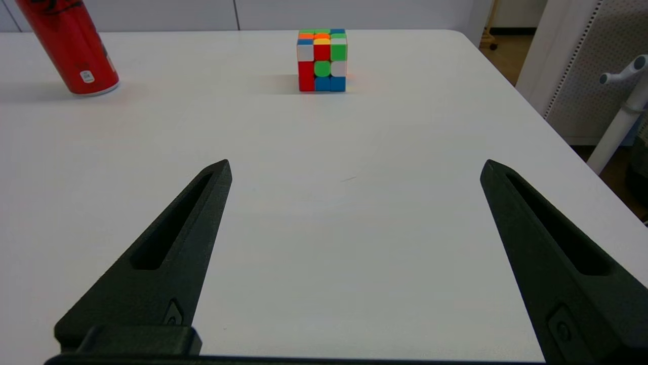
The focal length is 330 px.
For this image, determine the depth of pixel (x=433, y=327). (Unit: mm) -> The camera is 205 millimeters from pixel (x=433, y=327).
which is nearer, pixel (x=324, y=155) or the cube at pixel (x=322, y=60) -> The closer one is pixel (x=324, y=155).
Give me the range from the camera to pixel (x=476, y=348). (Unit: mm) -> That's 196 millimeters.
Compute the norm of the vector from the cube at pixel (x=322, y=60) to pixel (x=324, y=155). (Unit: mm) -> approx 143 millimeters
Work out which of pixel (x=335, y=210) and pixel (x=71, y=58) is closer to the camera. -> Looks like pixel (x=335, y=210).
